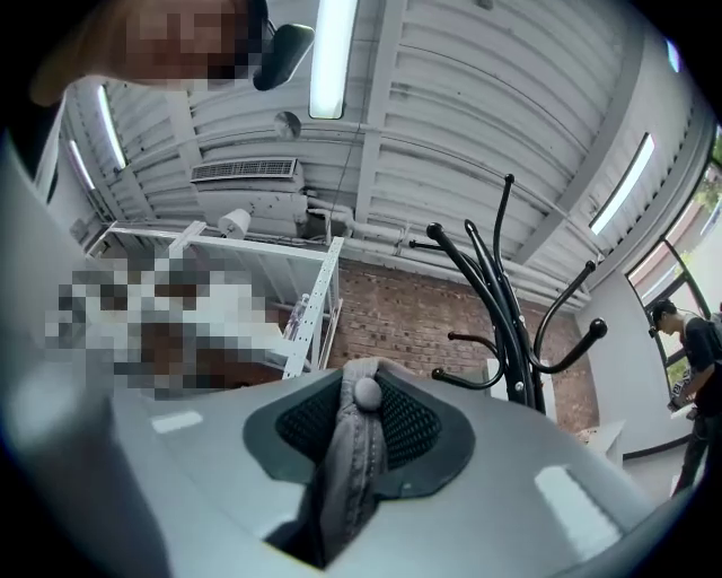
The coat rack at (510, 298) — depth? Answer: 0.24 meters
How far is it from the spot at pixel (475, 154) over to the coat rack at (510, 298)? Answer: 1.46 meters
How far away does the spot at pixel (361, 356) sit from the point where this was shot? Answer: 1.15 meters
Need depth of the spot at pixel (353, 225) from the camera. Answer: 1.33 meters
